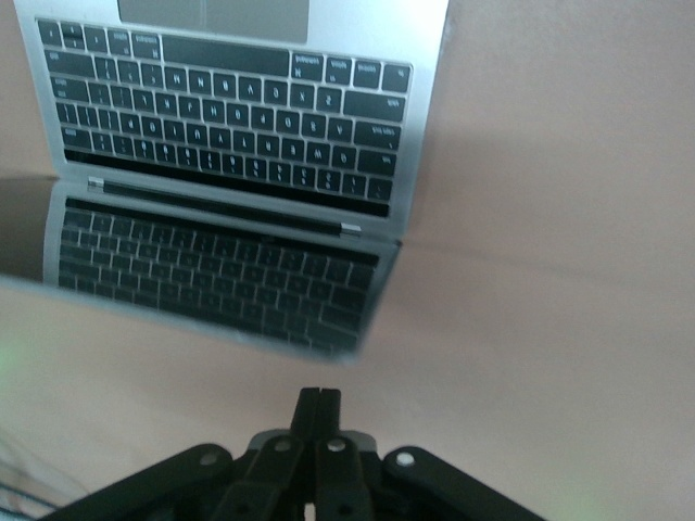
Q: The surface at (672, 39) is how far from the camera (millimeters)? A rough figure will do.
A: 235 millimetres
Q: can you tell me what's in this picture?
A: an open silver laptop with dark keys, its keyboard reflected in the screen, sits on a pale surface with a black gripper at the bottom edge.
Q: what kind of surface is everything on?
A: a plain, pale beige-pink surface
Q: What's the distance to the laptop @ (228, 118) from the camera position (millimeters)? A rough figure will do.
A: 297 millimetres
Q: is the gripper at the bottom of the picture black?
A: yes, it's black
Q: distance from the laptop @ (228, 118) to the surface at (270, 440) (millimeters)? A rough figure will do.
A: 243 millimetres
